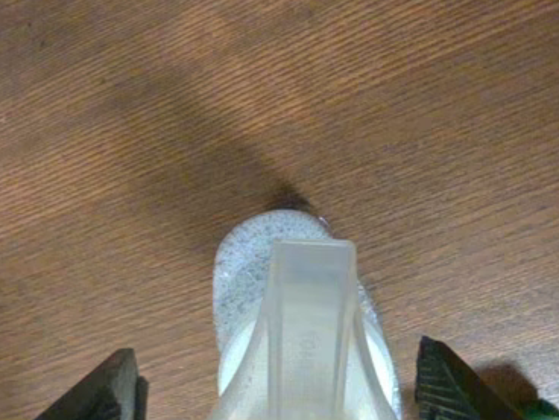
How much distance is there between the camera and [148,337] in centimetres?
24.7

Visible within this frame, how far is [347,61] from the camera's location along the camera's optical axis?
0.23 metres

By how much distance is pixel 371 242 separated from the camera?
238 millimetres

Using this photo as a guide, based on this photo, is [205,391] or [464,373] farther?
[205,391]

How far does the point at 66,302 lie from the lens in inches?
9.79

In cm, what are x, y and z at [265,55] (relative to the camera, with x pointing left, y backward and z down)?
(0.7, -23.7, -7.5)

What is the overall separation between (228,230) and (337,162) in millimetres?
63

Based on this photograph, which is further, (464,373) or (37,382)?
(37,382)

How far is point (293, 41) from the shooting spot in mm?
236

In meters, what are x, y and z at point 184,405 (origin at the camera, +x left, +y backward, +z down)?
(0.048, -0.248, 0.098)

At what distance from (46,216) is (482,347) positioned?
0.734 feet

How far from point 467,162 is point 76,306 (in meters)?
0.20

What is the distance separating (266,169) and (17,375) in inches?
6.62

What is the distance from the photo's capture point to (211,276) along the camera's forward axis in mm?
243

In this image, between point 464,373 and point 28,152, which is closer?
point 464,373

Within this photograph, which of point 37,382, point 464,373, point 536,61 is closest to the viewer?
point 464,373

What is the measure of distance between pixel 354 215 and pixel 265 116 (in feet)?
0.21

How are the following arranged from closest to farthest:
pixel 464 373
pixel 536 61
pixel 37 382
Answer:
pixel 464 373 → pixel 536 61 → pixel 37 382

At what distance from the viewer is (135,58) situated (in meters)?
0.24

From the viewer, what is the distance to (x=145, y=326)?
24.7cm

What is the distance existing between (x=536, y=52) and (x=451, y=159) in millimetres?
62

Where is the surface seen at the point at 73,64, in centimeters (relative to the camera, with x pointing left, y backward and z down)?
(10.5, -24.3, -7.4)

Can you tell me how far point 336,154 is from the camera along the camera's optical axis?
9.35 inches
